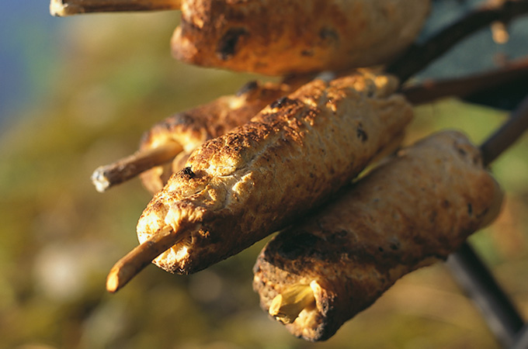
(1) how wide would u say the bannock bread at pixel (268, 171) is
Solution: 0.047 m.
